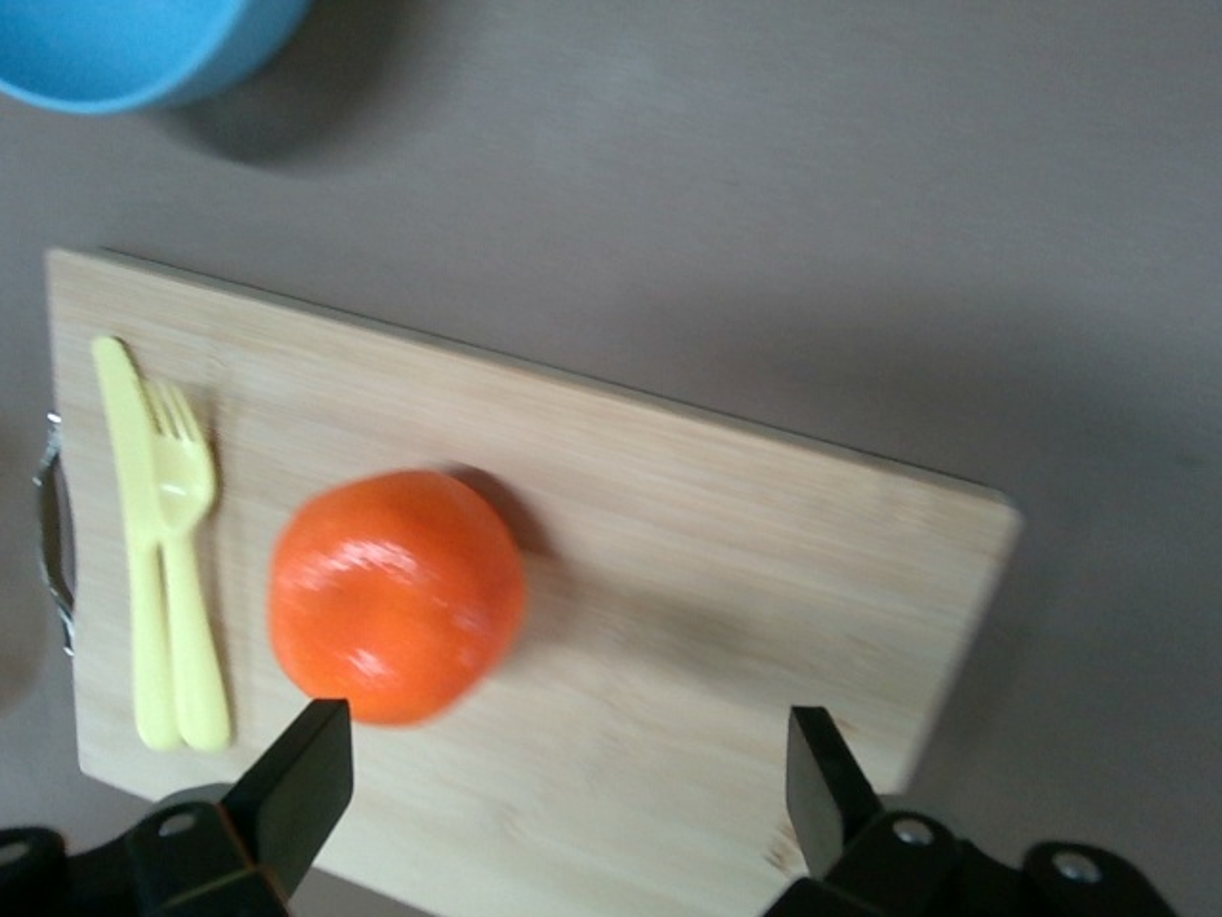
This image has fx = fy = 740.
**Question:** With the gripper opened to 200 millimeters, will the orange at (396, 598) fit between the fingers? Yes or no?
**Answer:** Yes.

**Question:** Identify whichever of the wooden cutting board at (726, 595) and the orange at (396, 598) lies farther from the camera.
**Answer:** The wooden cutting board.

